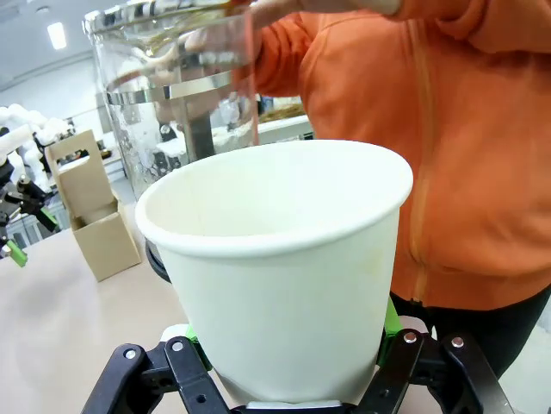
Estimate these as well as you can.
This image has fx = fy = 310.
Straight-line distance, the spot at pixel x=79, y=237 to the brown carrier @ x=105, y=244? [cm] About 4.3 cm.
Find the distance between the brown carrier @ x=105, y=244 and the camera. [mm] Maybe 431 mm.
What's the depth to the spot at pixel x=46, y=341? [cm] That's 30.9 cm.
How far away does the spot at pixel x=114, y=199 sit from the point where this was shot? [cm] Approximately 51.0 cm.
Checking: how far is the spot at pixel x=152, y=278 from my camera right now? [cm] Maybe 42.1 cm.
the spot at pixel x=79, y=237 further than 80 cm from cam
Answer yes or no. no
